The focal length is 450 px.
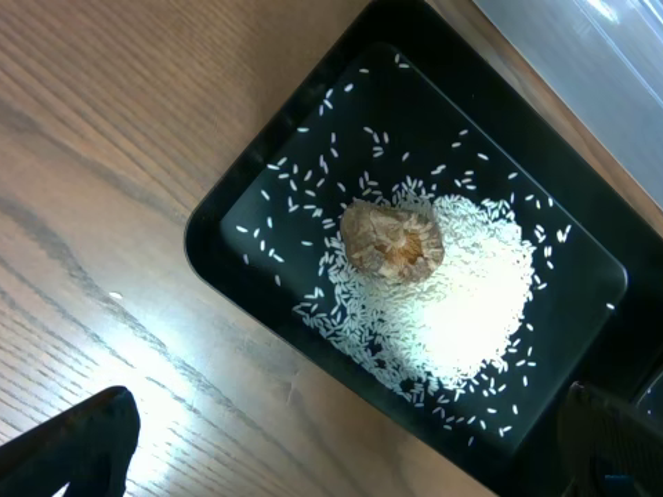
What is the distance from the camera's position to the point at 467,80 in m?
0.262

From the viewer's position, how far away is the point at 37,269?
246 millimetres

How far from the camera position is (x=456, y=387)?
0.289 meters

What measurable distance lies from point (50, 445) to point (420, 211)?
236 millimetres

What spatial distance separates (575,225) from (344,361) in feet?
0.599

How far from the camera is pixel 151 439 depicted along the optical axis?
0.850ft

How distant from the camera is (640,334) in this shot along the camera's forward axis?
0.291 m

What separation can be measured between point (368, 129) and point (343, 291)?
100mm

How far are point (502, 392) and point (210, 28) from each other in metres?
0.291

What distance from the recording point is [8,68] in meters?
0.241

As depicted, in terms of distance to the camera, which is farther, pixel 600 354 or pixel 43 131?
pixel 600 354

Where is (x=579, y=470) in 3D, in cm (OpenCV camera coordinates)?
(4.8, 4.3, 8.5)

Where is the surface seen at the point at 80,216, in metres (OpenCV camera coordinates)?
(-0.136, -0.018, 0.249)

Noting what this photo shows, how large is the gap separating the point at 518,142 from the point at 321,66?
0.132 metres

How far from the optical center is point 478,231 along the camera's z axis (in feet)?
0.939

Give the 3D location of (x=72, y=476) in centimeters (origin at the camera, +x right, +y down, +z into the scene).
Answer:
(-4.4, 3.9, 7.7)

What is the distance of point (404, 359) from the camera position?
0.281 m

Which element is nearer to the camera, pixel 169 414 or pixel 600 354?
pixel 169 414

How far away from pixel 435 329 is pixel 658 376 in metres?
0.173

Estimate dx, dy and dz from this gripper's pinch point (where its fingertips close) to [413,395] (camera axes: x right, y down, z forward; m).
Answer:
(0.050, 0.060, 0.188)

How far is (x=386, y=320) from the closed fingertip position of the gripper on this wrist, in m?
0.185

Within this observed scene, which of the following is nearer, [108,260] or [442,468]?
[108,260]

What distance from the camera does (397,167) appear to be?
0.904ft

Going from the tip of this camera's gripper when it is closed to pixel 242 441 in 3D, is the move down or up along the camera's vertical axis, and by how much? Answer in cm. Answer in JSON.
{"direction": "down", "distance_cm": 8.1}

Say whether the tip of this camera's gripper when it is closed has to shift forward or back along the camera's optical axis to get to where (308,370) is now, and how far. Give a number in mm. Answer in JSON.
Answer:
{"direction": "forward", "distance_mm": 179}
